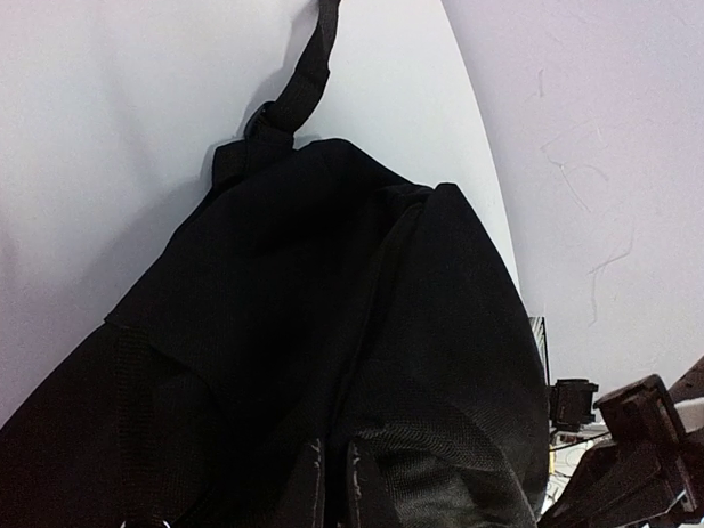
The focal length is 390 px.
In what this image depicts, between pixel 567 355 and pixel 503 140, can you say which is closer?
pixel 503 140

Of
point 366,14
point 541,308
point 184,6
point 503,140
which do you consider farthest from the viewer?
point 541,308

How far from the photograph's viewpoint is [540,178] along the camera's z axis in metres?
0.61

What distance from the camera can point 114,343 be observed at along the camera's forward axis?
0.14 m

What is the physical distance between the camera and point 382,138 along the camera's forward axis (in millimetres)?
347

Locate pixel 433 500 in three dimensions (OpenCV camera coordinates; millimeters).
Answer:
(25, 71, 100)

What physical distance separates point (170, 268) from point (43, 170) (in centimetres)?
7.8

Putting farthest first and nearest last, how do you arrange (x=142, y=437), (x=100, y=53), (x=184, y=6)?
(x=184, y=6)
(x=100, y=53)
(x=142, y=437)

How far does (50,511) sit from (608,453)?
286 mm

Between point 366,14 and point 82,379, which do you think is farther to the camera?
point 366,14

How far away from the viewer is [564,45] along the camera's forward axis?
478 mm

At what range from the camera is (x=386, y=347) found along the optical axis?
124 millimetres

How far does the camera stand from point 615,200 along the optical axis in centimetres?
55.0

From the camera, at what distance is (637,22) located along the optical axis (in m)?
0.40

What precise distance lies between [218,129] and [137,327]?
12.9 cm

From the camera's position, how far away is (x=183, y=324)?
0.468ft

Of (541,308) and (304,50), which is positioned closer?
(304,50)

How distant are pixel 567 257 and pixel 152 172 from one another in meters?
0.69

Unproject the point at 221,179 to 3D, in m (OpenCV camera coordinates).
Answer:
(-0.072, -0.047, 0.204)

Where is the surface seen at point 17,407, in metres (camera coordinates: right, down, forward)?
(-0.145, 0.064, 0.118)

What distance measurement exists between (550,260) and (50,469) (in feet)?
2.46

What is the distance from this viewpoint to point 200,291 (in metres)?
0.15

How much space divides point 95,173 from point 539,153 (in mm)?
633
